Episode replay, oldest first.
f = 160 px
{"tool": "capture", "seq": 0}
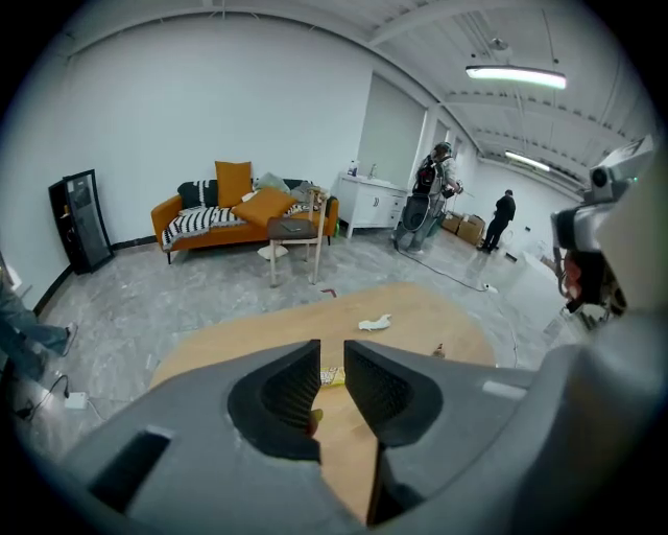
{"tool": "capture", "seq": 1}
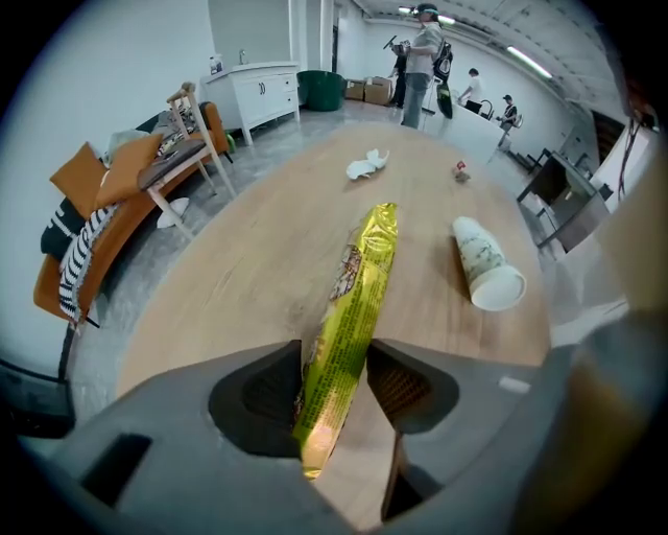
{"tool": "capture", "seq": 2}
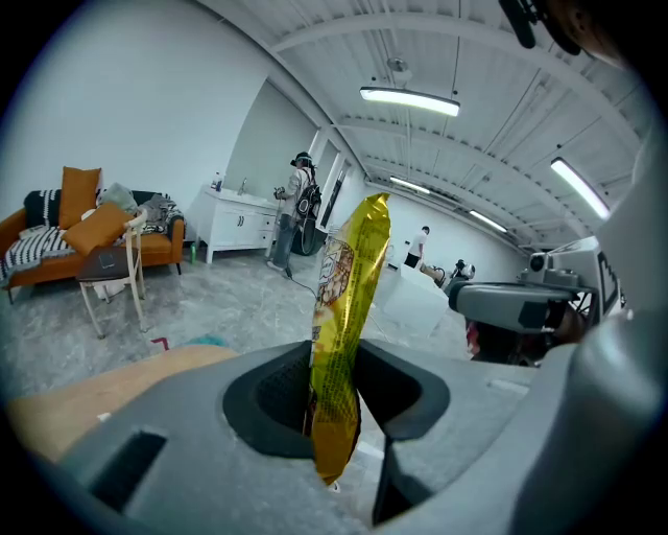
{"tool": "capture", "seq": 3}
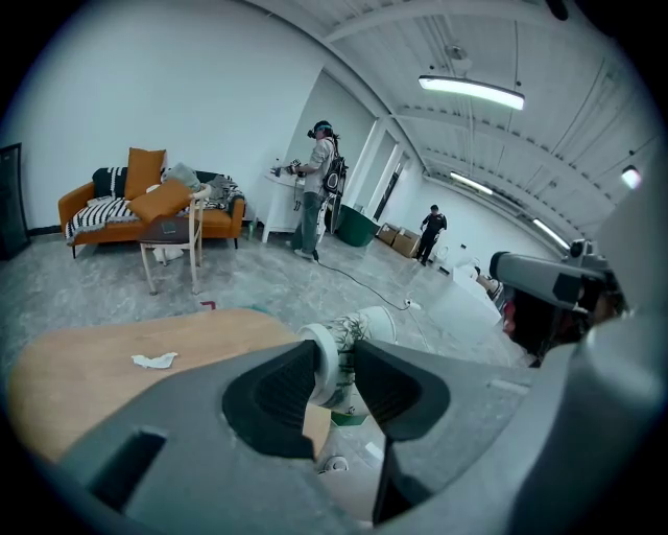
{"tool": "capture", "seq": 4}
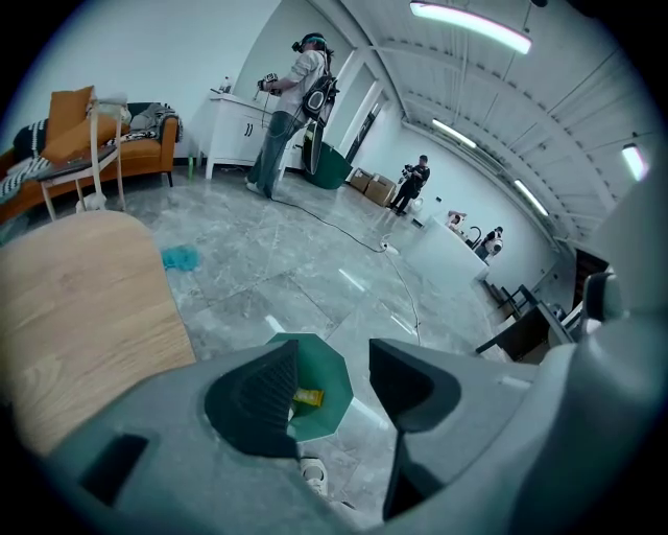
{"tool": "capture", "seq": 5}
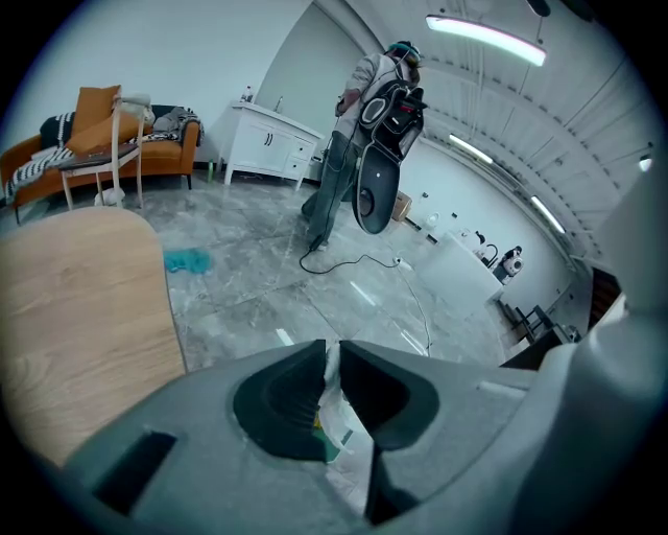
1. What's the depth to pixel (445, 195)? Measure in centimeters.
405 cm.
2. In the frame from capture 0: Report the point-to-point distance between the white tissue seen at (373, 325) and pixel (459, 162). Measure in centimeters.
537 cm.
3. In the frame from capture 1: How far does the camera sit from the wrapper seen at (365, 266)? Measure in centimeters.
10 cm.
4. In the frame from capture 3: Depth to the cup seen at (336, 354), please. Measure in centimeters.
9 cm.
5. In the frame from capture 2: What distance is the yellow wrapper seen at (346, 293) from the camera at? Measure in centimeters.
9 cm.
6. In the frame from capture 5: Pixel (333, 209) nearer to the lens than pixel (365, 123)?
No.
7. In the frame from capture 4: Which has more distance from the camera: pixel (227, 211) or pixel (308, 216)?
Pixel (308, 216).
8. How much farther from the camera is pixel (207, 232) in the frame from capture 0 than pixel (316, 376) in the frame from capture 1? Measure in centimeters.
101 cm.
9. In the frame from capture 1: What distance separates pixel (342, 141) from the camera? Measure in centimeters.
29 cm.
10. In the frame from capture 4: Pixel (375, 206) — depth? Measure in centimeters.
344 cm.
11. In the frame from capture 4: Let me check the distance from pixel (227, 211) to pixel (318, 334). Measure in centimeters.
102 cm.
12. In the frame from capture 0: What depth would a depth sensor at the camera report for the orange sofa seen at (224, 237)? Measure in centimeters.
118 cm.
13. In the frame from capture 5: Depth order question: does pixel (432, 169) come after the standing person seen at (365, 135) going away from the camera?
Yes.
